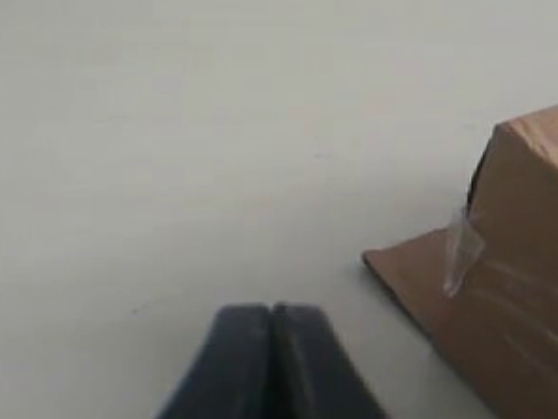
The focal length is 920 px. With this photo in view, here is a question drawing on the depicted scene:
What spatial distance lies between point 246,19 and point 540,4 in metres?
0.209

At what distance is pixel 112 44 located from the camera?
55.2 centimetres

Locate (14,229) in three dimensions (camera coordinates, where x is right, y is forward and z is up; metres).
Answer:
(-0.118, 0.414, -0.009)

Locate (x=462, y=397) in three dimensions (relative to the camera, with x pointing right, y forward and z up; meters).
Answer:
(0.069, 0.357, -0.070)

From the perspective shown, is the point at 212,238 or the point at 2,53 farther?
the point at 2,53

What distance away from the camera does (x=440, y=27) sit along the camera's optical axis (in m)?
0.601

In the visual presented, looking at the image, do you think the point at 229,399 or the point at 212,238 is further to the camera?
the point at 212,238

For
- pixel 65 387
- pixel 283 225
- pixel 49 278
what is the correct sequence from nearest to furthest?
pixel 65 387
pixel 49 278
pixel 283 225

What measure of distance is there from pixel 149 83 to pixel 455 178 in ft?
0.584

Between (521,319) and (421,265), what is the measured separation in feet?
0.287

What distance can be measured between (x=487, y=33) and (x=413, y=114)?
0.400 feet

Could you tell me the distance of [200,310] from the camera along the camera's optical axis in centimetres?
38.3

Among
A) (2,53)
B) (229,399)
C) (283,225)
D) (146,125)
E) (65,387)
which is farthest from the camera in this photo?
(2,53)

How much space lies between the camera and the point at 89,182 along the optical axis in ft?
1.455

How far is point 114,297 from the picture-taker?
38.5 cm

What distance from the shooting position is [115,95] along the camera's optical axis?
50.7 centimetres

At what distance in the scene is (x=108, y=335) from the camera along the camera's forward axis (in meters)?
0.368

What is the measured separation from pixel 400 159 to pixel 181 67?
145 millimetres

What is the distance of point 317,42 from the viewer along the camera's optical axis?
572 mm

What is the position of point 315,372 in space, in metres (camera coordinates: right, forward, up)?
(0.004, 0.098, -0.017)

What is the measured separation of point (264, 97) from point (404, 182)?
0.102m

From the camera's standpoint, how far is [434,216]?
44.2 cm

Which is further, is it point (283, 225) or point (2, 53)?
point (2, 53)
